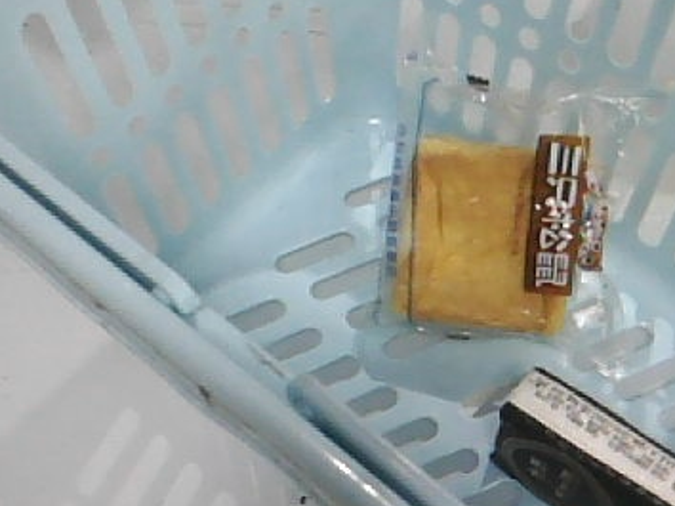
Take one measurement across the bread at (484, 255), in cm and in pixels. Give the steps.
Actual size: about 6.9 cm
Opposite edges: (477, 324), (497, 146)
Size in pixels = sqrt((497 - 477)^2 + (324 - 146)^2) = 179 px
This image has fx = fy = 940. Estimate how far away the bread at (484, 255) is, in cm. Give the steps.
Depth = focal length * actual size / size in pixels = 940 * 6.9 / 179 = 36.2 cm
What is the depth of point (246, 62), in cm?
37.9
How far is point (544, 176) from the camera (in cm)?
34.9
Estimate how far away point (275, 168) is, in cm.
43.6
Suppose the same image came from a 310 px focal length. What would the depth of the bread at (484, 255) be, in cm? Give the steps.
Depth = focal length * actual size / size in pixels = 310 * 6.9 / 179 = 11.9 cm
